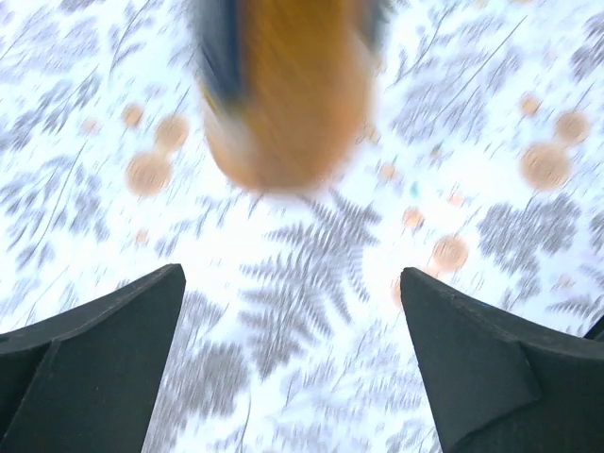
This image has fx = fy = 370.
At what distance from the camera does the point at [459, 294] appear? (Unit: inches) No need to be exact. Digits only.

4

Tell me how far into the scene the point at [484, 424] sits, measured from the camera. (Unit: inches) No need to be exact. Digits only.

3

Tell me if the point at [282, 327] is beyond 9 inches from the camera. Yes or no?

yes

Looking at this photo, would you say the point at [97, 290] is nearer to the camera than the point at [151, 276]? Yes or no?

no

distance from camera to the point at [62, 243]? (Unit: inches) No need to be exact. Digits only.

12

What's the depth to the point at [106, 215]? (Unit: inches) No need to be exact. Digits only.

12

